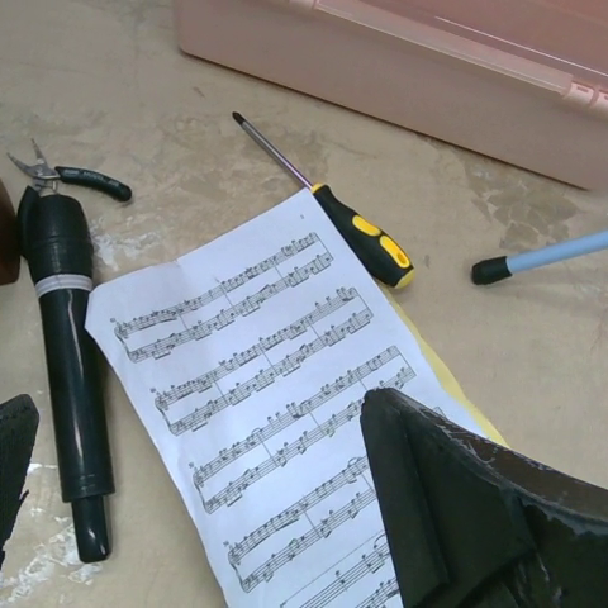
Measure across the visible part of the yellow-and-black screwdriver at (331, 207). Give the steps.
Actual size ~ 19.9 cm
Opposite edges: (237, 112), (407, 283)
Size in pixels = sqrt((407 - 237)**2 + (283 - 112)**2) = 241 px
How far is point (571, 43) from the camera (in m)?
0.349
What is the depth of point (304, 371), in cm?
38.5
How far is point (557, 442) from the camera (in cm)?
39.4
